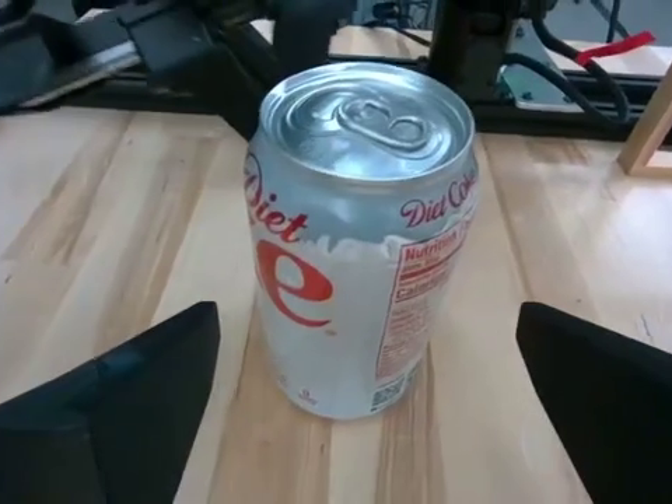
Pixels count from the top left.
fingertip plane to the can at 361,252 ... 0.3 in
